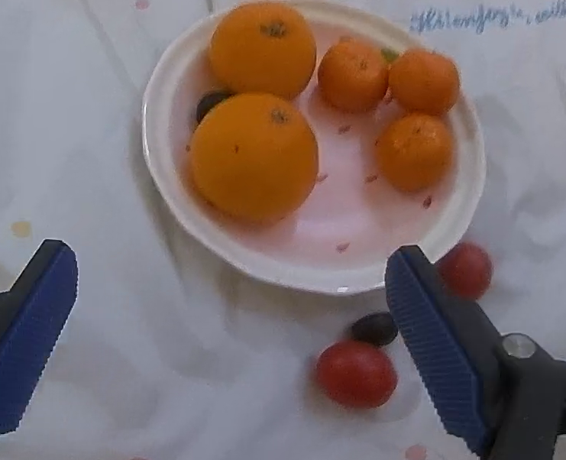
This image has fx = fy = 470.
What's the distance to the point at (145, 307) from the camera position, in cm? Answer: ~21.3 centimetres.
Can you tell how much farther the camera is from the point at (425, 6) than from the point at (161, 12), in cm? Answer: ~4.3 centimetres.
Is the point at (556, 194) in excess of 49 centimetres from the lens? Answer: Nope.
